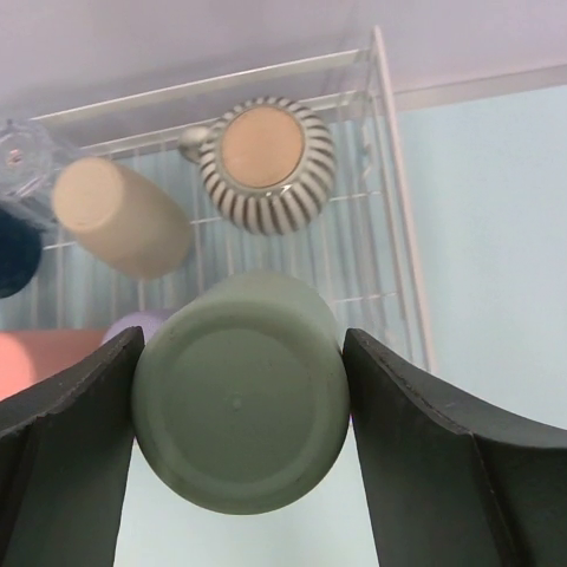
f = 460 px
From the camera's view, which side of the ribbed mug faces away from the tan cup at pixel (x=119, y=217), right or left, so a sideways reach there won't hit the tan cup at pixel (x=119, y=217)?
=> Right.
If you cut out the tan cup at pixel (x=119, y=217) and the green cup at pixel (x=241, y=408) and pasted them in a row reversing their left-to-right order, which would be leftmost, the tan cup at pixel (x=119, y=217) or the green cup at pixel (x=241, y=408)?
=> The green cup.
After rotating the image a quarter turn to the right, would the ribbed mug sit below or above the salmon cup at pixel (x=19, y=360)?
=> Below.
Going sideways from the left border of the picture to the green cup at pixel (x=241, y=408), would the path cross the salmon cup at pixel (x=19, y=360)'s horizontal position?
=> Yes.
